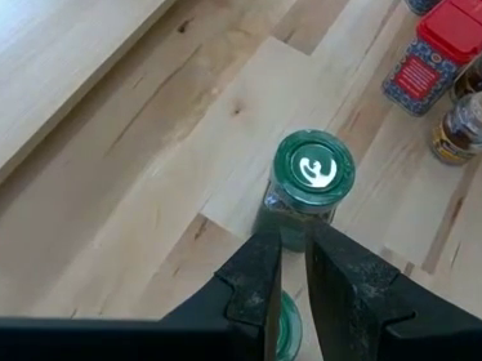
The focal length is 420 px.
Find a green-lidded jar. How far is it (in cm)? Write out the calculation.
Pixel: (313, 164)
Edges: (272, 173), (337, 205)
Size in the image = √((337 - 272)² + (205 - 173)²) = 72 px
Actual size ≈ 3.7 cm
Distance = focal length × actual size / size in the image = 420 × 3.7 / 72 = 21.6 cm
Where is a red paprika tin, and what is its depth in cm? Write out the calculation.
Pixel: (462, 25)
Edges: (416, 28), (459, 68)
Size in the image = √((459 - 416)² + (68 - 28)²) = 59 px
Actual size ≈ 4.4 cm
Distance = focal length × actual size / size in the image = 420 × 4.4 / 59 = 31.3 cm
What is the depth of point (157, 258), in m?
0.303
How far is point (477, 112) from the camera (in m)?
0.305
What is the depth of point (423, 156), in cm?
35.5
